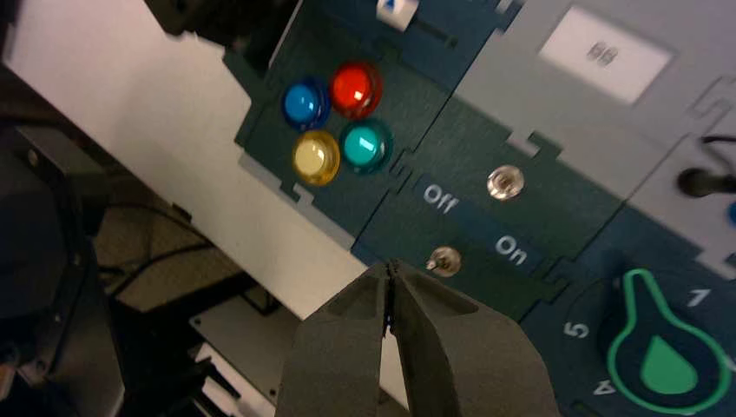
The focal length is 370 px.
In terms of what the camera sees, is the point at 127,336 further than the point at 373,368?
Yes

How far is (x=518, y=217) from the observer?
7.43 inches

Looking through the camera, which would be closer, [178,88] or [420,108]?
[420,108]

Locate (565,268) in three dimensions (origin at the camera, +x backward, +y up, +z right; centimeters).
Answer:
(-18.3, -3.1, 10.0)

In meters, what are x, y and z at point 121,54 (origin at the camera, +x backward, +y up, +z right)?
(-0.384, 0.160, -0.257)

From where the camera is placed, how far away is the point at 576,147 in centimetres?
17.7

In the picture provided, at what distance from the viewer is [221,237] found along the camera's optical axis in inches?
14.36

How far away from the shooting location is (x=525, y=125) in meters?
0.18

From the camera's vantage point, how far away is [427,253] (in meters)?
0.21

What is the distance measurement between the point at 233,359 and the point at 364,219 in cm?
36.4

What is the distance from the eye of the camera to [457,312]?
9.2cm

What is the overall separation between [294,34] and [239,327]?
435mm

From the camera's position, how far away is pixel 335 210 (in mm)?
224

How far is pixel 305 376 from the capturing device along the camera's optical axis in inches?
2.73

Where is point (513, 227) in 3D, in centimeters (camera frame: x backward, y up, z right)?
(-19.0, -1.1, 7.6)

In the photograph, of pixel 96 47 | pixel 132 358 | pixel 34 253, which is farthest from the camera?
pixel 96 47

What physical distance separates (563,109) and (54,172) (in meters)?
0.34

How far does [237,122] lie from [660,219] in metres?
0.32

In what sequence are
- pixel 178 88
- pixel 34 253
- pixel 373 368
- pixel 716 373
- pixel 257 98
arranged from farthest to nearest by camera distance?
pixel 178 88 → pixel 34 253 → pixel 257 98 → pixel 716 373 → pixel 373 368

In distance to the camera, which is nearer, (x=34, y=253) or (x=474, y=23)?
(x=474, y=23)

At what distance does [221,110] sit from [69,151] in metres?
0.12

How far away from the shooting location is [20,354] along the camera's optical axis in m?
0.31

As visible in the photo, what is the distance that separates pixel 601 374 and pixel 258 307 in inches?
19.49
